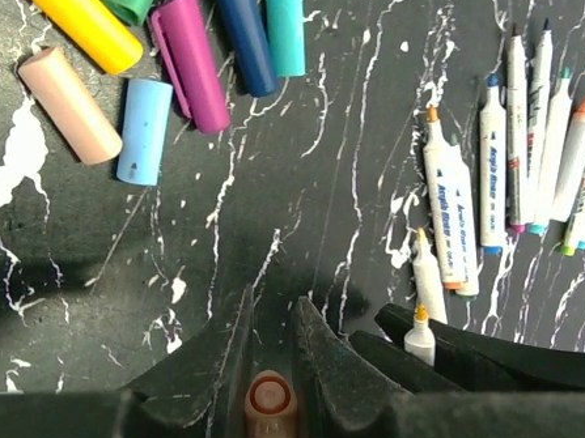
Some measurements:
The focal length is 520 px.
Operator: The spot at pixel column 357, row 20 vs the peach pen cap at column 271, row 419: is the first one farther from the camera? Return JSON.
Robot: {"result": true}
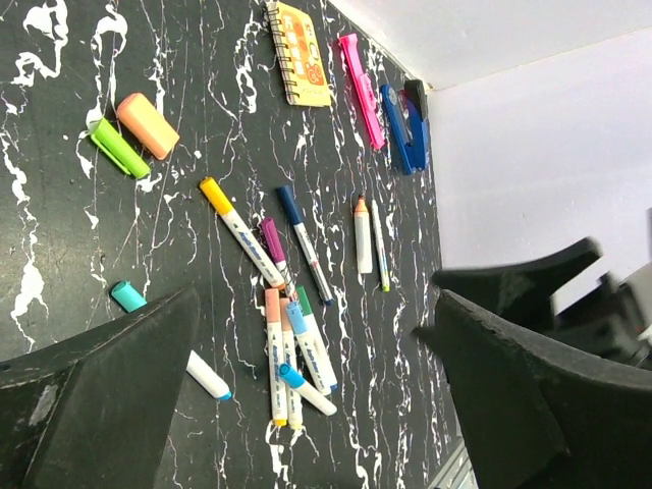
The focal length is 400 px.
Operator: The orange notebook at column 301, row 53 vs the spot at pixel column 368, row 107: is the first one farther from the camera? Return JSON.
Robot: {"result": false}
